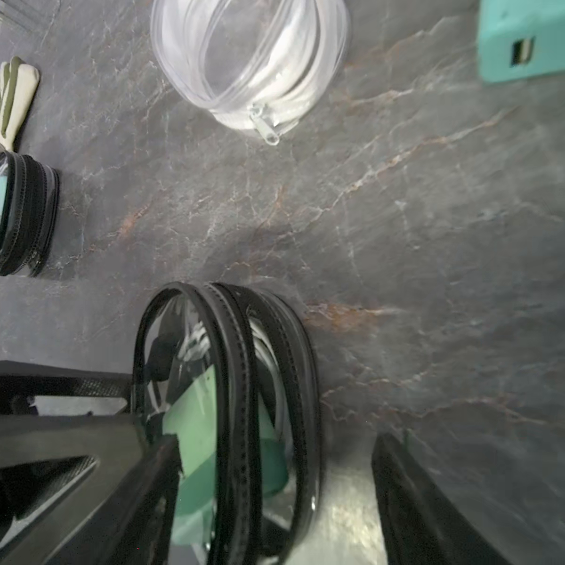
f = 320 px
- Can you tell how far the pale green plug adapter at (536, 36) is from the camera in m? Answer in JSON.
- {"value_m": 0.087}
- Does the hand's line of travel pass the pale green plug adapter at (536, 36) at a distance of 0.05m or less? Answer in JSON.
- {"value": false}
